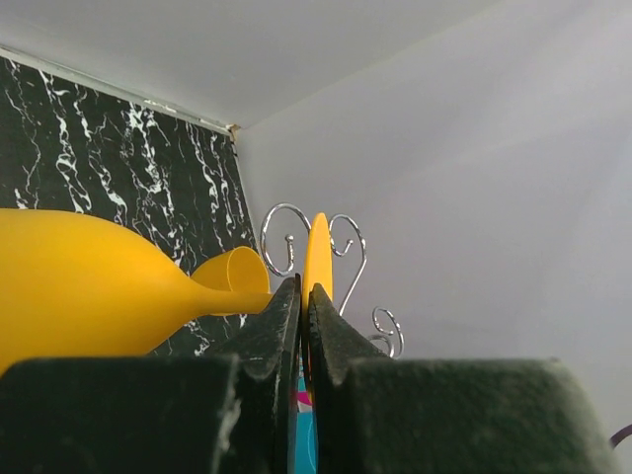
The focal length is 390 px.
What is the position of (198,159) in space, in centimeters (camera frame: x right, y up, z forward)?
(-20.9, 15.3, 73.6)

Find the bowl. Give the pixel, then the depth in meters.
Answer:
(89,296), 0.141 meters

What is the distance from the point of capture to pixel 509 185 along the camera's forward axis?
0.633 metres

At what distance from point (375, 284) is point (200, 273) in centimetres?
37.5

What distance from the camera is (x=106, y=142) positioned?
56.0 cm

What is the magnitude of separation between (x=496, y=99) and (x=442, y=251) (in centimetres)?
27.2

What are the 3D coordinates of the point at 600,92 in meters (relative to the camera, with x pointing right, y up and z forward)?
(0.438, 0.221, 0.573)

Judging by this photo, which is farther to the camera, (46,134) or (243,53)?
(243,53)

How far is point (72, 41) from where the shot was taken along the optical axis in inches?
20.38

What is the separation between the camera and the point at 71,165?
19.77 inches

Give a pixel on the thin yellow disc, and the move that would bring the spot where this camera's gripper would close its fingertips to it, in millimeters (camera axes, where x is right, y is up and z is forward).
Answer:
(317,252), offset (5, 14, 6)

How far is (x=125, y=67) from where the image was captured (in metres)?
0.597

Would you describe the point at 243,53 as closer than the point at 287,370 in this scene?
No

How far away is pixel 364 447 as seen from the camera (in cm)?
3.0

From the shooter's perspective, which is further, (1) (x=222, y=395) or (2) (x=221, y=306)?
(2) (x=221, y=306)

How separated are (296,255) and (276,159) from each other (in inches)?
8.72

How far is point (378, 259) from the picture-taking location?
74.8cm

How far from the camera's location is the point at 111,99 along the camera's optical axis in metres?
0.592

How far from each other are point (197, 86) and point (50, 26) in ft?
0.815
